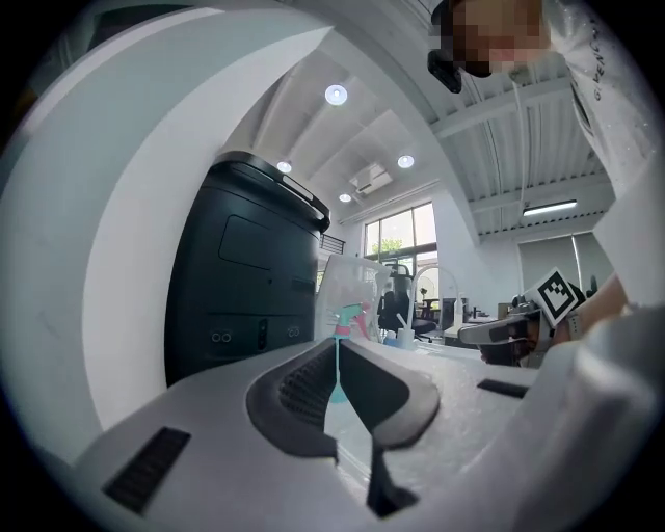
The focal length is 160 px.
Let me know the depth of the spot at pixel x=213, y=228. Report lengths in m. Just the number.
0.329

What's the z-distance of the spot at pixel x=211, y=276 from the camera (m)? Just the number.
0.319

Along the viewing direction, how far away is the spot at pixel x=225, y=295 (m)? Just the number.
0.341

Distance of the spot at pixel x=211, y=276 relative to the spot at pixel x=402, y=341 (m)? Just the number.
0.571

